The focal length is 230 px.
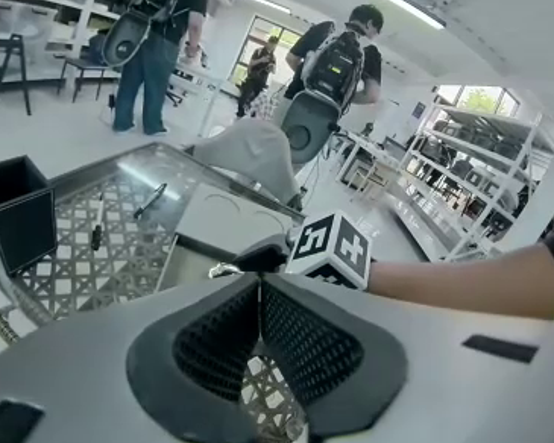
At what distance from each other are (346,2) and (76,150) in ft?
14.628

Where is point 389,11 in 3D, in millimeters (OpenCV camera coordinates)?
(1872, -3107, 2417)

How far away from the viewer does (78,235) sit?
0.311m

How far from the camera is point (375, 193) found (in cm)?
348.1

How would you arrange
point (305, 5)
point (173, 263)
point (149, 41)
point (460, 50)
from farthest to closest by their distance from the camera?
point (305, 5)
point (460, 50)
point (149, 41)
point (173, 263)

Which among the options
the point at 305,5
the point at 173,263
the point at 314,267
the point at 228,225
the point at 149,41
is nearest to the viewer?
the point at 314,267

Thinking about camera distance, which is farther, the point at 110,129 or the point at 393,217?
the point at 393,217

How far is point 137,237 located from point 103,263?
8.1 centimetres

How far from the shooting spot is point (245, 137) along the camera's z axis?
0.965 meters

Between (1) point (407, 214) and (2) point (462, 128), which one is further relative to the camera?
(1) point (407, 214)

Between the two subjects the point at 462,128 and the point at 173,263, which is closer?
the point at 173,263

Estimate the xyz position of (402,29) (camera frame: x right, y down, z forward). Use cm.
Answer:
(228.0, -310.1, 277.3)

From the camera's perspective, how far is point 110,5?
1.559 meters

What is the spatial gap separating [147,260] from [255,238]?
19.9cm

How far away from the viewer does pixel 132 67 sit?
53.03 inches

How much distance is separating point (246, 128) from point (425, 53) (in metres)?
4.643

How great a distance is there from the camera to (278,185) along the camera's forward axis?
1018 mm

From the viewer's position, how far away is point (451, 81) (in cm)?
344.3

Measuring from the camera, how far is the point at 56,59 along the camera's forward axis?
1.412 metres

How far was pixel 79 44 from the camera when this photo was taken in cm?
155.3

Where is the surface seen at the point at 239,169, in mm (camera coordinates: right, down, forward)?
(-174, -237, 1023)

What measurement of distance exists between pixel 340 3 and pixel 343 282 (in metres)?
4.727

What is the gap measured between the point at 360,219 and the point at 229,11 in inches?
206.14
